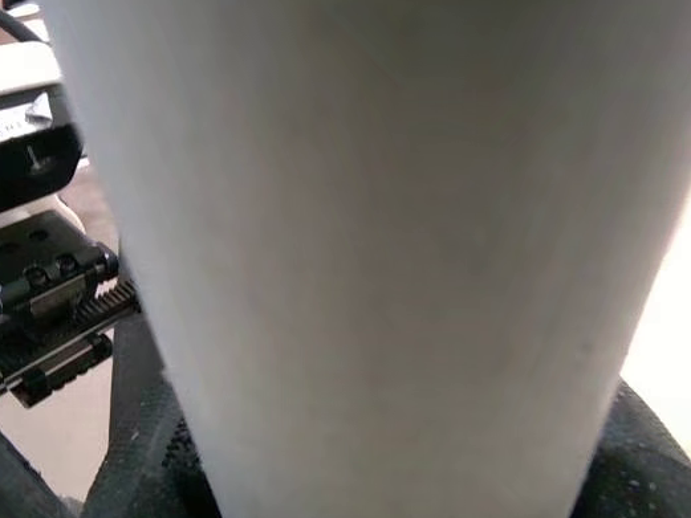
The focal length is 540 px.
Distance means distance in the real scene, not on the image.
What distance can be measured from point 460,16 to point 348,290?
2.3 centimetres

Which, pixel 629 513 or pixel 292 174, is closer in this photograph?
pixel 292 174

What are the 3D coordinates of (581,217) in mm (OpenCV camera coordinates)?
(19, -3, 44)

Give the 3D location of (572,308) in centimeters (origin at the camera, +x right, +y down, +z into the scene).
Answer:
(2.0, 0.4, 4.9)

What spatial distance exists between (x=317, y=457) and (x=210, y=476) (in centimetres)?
1.5

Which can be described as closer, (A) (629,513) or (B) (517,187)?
(B) (517,187)

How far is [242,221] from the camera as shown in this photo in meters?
0.045

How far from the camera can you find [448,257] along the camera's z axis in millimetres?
45

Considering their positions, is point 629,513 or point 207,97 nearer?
point 207,97

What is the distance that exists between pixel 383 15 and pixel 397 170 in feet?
0.036

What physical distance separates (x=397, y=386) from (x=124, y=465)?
0.035 meters

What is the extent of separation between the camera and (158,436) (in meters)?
0.066

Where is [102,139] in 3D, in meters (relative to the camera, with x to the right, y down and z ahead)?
(-0.022, -0.011, 0.047)

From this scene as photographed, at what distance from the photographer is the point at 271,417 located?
5.7cm

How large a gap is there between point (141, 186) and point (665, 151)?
0.044 m

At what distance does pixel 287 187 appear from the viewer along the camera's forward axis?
0.043 metres

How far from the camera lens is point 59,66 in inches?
1.81

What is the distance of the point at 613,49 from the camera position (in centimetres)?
3.7

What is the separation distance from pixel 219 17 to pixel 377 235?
2.0 cm

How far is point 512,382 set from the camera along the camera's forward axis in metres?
0.052

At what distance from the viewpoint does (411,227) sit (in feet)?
0.141
